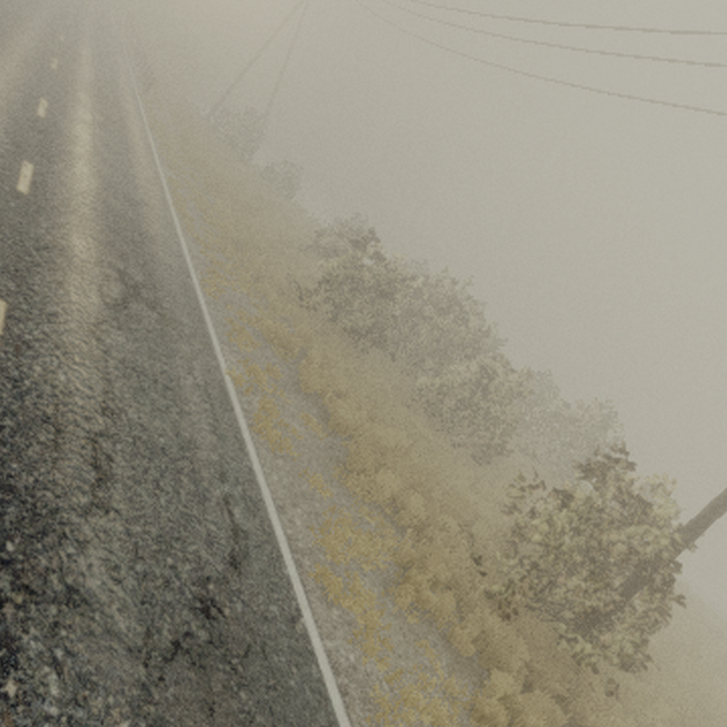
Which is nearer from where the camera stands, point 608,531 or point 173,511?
point 173,511

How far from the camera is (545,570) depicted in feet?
36.7

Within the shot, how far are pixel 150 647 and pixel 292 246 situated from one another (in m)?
21.0

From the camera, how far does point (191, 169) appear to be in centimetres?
2578

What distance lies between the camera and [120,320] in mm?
9698

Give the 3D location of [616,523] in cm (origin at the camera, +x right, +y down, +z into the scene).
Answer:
(429, 270, 1071)

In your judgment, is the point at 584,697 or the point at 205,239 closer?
the point at 584,697

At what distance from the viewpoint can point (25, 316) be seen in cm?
796

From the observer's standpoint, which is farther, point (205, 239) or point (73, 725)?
point (205, 239)

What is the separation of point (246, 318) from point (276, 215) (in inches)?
609

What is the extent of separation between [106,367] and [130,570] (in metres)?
3.32

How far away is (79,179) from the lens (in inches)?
547

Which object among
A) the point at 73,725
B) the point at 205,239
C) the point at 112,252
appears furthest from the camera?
the point at 205,239

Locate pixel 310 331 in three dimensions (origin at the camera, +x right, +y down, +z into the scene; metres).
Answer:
(-1.34, -0.84, 17.09)

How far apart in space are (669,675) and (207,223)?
16.9m

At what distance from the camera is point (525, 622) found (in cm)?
1103

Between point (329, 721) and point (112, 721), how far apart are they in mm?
2243

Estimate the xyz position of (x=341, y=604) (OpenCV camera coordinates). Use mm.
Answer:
(-257, 2977, 7982)

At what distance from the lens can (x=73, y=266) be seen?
1011 cm

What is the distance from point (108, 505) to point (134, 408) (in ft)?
6.47

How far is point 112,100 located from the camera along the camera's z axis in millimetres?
24547

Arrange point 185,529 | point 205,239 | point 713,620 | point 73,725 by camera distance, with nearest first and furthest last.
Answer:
point 73,725, point 185,529, point 205,239, point 713,620

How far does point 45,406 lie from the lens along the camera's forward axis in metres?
6.82
